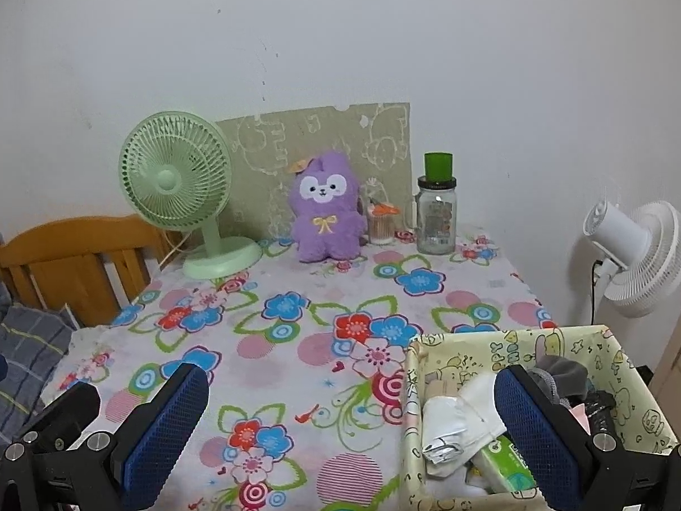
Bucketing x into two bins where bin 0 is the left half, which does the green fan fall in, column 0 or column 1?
Column 0.
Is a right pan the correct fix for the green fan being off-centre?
No.
